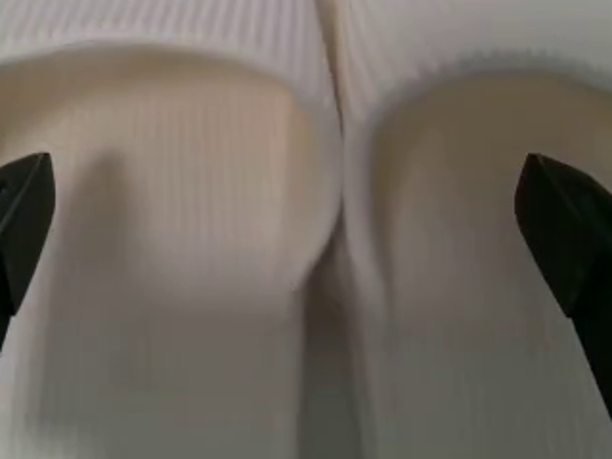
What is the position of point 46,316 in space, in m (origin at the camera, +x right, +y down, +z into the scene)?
(-0.055, 0.019, 0.129)

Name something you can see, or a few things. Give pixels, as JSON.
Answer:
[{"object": "cream slippers", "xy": [192, 35]}]

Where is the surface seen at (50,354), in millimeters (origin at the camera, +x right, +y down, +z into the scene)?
(-53, 26, 127)

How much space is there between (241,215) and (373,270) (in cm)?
3.1

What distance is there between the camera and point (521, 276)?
0.137 metres

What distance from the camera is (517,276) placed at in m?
0.137

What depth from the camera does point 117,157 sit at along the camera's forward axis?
0.141 metres

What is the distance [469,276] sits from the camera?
0.137 meters

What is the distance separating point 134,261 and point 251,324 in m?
0.029

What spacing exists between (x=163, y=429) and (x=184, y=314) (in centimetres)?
2.3

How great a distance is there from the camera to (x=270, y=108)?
142mm

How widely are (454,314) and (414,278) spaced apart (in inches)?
0.43

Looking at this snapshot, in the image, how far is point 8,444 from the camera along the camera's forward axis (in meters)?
0.119

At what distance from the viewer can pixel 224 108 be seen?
0.142m

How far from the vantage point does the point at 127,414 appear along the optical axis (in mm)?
124
